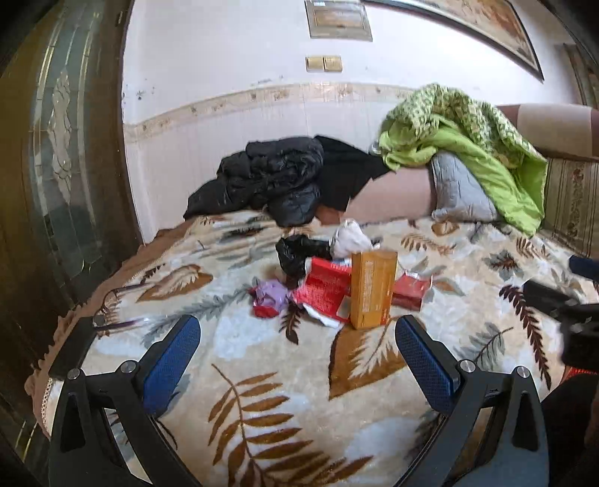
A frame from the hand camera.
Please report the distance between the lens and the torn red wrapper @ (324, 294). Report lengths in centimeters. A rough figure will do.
That's 32 centimeters.
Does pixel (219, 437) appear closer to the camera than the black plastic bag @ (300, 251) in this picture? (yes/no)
yes
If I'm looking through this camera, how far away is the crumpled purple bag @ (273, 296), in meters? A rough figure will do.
The crumpled purple bag @ (273, 296) sits about 0.31 meters away.
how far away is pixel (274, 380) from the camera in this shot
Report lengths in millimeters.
Maybe 211 millimeters.
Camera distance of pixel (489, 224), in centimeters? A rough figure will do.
I'd estimate 60 centimeters.
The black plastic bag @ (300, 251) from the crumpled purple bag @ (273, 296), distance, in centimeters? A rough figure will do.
About 9 centimeters apart.
